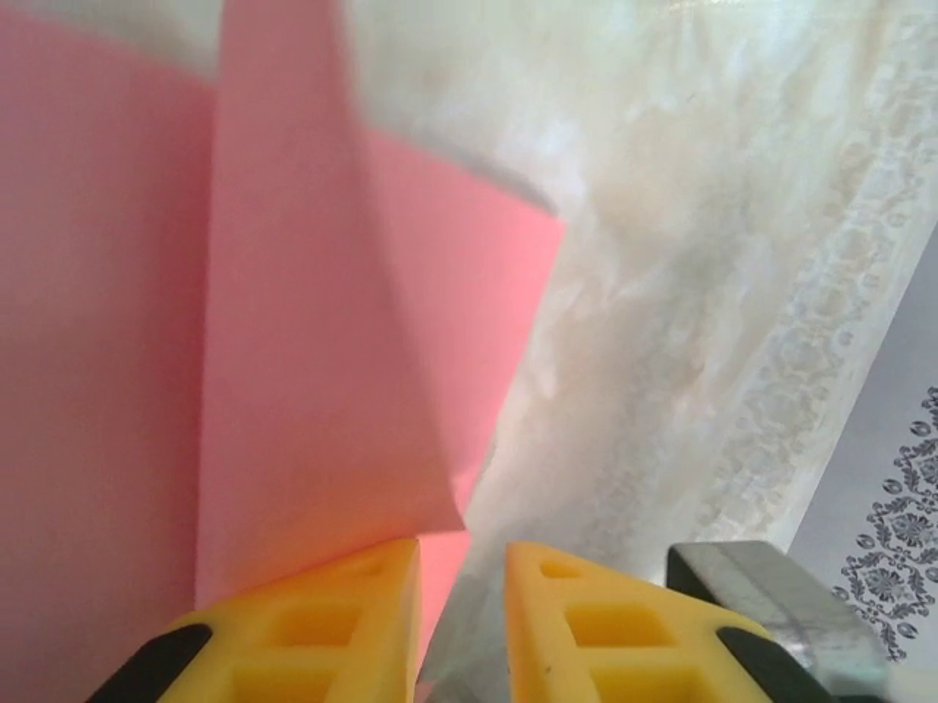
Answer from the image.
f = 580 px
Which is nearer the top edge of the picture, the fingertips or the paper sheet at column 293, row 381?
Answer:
the paper sheet at column 293, row 381
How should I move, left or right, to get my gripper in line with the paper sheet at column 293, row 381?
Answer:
left
